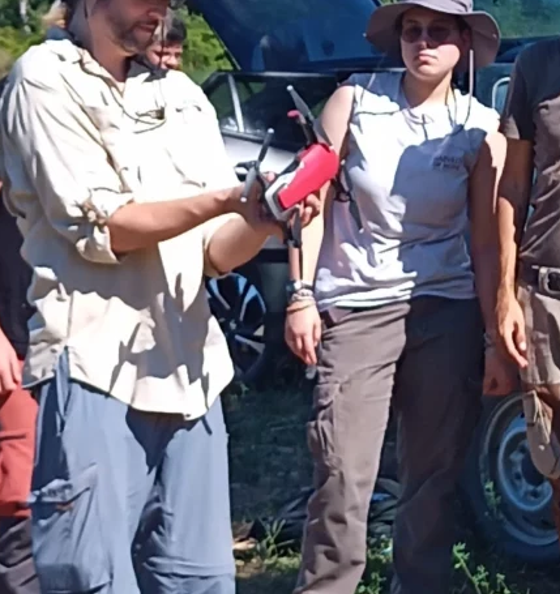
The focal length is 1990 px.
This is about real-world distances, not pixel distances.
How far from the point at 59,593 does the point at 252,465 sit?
13.7 ft

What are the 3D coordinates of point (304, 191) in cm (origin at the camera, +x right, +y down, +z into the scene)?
(5, -20, 372)

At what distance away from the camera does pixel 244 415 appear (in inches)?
351

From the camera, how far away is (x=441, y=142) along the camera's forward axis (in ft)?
18.2

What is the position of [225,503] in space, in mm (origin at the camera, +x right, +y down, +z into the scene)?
(-120, 451, 4340)

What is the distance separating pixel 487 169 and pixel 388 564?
1.65 m

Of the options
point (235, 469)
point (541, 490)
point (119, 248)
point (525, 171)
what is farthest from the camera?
point (235, 469)

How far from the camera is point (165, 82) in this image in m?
4.14

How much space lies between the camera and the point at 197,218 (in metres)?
3.85

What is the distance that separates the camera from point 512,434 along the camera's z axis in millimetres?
6689

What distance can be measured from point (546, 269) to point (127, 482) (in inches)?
62.5

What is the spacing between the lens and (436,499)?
5.75 m

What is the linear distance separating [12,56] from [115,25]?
43.0 m

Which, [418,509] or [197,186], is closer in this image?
[197,186]

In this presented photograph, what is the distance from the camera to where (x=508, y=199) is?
207 inches

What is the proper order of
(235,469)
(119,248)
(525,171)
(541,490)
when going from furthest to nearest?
(235,469) → (541,490) → (525,171) → (119,248)

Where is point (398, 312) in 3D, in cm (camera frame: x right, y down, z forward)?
(34, 4, 564)

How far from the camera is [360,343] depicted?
5632 millimetres

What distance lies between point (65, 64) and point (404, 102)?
177 cm

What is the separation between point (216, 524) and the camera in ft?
14.1

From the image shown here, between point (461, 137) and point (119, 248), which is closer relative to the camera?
point (119, 248)

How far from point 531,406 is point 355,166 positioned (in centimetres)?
85

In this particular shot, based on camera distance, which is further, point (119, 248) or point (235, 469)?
point (235, 469)
